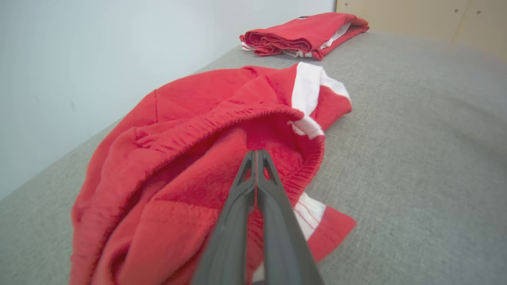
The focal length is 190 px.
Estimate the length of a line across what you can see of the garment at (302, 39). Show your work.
Actual size: about 24.3 cm
Endpoints: (243, 49), (368, 29)
Size in pixels = sqrt((368 - 243)^2 + (49 - 29)^2) = 127 px
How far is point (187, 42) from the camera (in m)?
0.474
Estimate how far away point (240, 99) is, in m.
0.150
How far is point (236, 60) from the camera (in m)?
0.312
